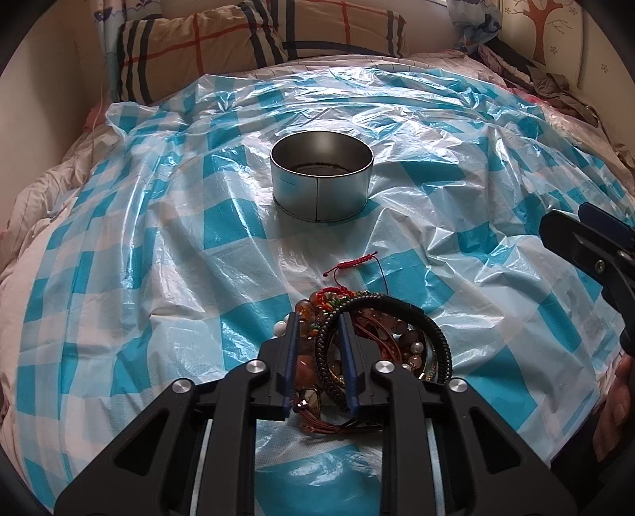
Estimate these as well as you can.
(1) Check whether the width of the open metal tin is under 21 cm. Return JSON.
Solution: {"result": true}
(2) Tell me the distance from the viewpoint to the blue-checked plastic sheet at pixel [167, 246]. Measure in centimeters. Return JSON.
Solution: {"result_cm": 19.6}
